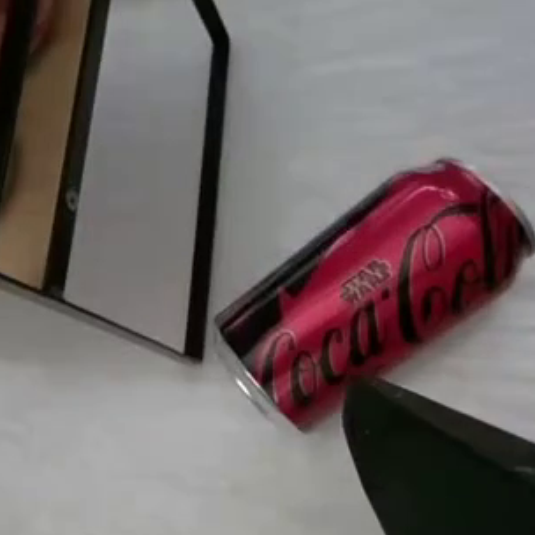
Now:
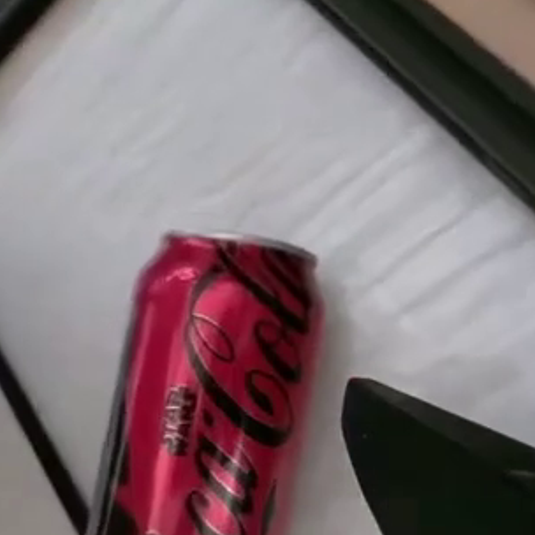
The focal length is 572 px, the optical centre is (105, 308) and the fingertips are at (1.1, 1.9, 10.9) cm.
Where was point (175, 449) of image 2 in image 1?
[347, 296]
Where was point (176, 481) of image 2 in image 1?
[332, 315]
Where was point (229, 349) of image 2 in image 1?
[437, 263]
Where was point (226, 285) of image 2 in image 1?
[470, 222]
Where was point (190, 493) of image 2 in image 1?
[335, 328]
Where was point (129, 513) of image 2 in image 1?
[281, 310]
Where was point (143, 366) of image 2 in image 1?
[364, 232]
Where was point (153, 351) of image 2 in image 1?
[383, 227]
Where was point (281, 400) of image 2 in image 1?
[437, 319]
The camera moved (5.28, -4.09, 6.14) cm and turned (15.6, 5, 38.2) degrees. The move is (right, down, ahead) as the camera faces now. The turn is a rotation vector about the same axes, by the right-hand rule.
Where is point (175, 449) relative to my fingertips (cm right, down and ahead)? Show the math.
Match in image 1: (347, 296)
Lens distortion: small
Corrected for the turn = (347, 296) rotated by (-15.6, -5, -38.2) degrees = (285, 312)
Parallax in y = 312 - 449 = -137 px
Pixels from centre = 312 - 308 = 4 px
Depth = (focal length * move down - pixels from centre * move ahead) / parallax = (572 * (-4.09) - 4 * 6.14) / (-137) = (-2339.48 - 24.56) / (-137) = -2364.04 / (-137) = 17.3 cm
Right of the camera = (x - centre x) * depth / focal length = (175 - 105) * 17.3 / 572 = 2.1 cm
Down from the camera = (y - centre y) * depth / focal length = (449 - 308) * 17.3 / 572 = 4.3 cm
Offset = (right, down, depth) - fingertips = (2.1, 4.3, 17.3) - (1.1, 1.9, 10.9) = (1.0, 2.4, 6.4) cm
Between the fingers? no
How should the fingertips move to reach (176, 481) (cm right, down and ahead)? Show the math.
Match in image 1: (332, 315)
Lens distortion: small
Corrected for the turn = (332, 315) rotated by (-15.6, -5, -38.2) degrees = (287, 335)
Parallax in y = 335 - 481 = -146 px
Pixels from centre = 335 - 308 = 27 px
Depth = (focal length * move down - pixels from centre * move ahead) / parallax = (572 * (-4.09) - 27 * 6.14) / (-146) = (-2339.48 - 165.78) / (-146) = -2505.26 / (-146) = 17.2 cm
Right of the camera = (x - centre x) * depth / focal length = (176 - 105) * 17.2 / 572 = 2.1 cm
Down from the camera = (y - centre y) * depth / focal length = (481 - 308) * 17.2 / 572 = 5.2 cm
Offset = (right, down, depth) - fingertips = (2.1, 5.2, 17.2) - (1.1, 1.9, 10.9) = (1.0, 3.3, 6.3) cm
Between the fingers? no
